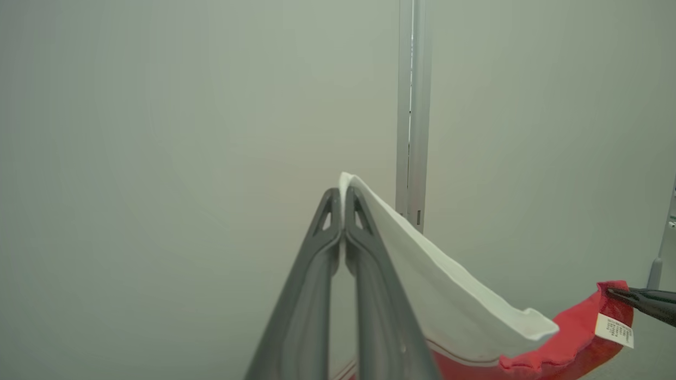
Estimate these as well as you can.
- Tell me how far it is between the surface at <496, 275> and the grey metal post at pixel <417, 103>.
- 20.3in.
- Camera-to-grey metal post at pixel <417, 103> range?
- 21.5in.
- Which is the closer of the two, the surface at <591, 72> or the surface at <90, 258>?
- The surface at <90, 258>.
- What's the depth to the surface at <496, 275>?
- 28.3in.
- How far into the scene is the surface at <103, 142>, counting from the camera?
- 16.2in.
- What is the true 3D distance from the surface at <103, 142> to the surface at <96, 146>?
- 0.5in.
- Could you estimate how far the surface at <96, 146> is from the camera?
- 16.1in.
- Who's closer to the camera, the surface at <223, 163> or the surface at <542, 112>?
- The surface at <223, 163>.
